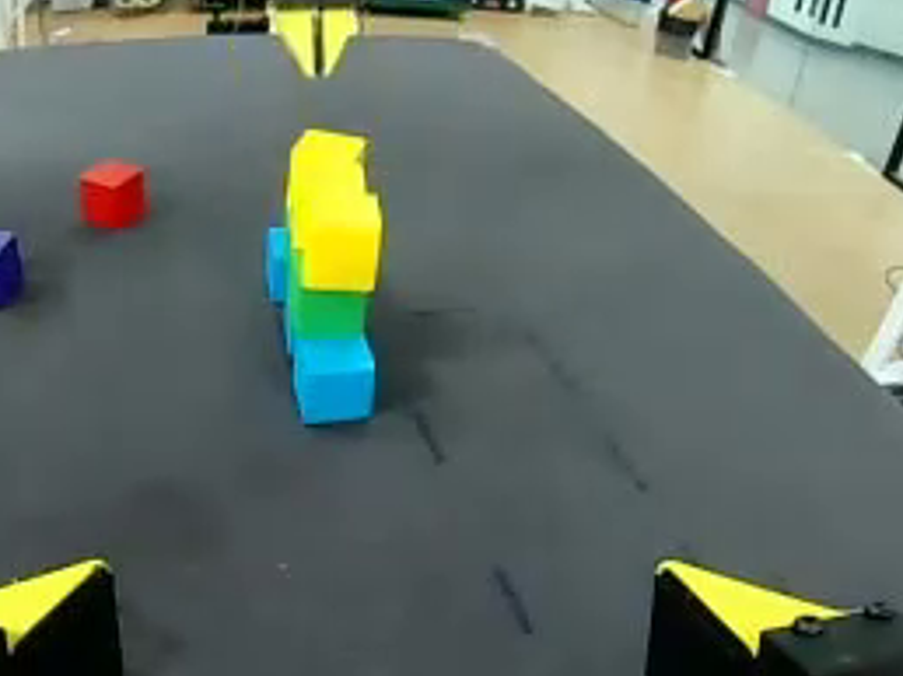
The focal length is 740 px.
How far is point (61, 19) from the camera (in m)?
3.442
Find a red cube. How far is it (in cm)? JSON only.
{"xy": [113, 190], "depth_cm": 41.3}
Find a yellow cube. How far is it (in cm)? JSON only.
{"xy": [337, 225], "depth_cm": 28.9}
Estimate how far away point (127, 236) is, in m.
0.423
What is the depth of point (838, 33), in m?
3.233
